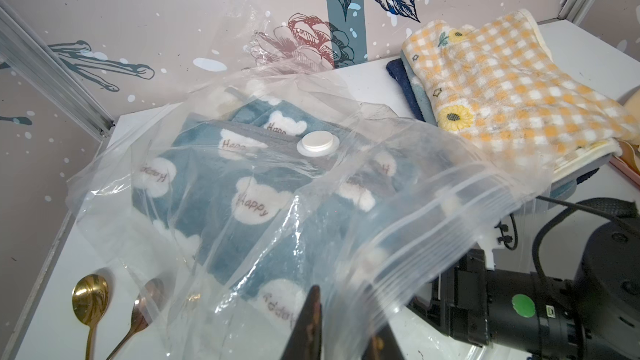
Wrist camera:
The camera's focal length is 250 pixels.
How far must the arm move sideways so the gripper is aligned with the yellow checked cloth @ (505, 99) (cm)? Leave out the unit. Count right as positive.

24.5

60 cm forward along the gripper axis — would that still leave it short of the yellow checked cloth? Return a boolean.

false

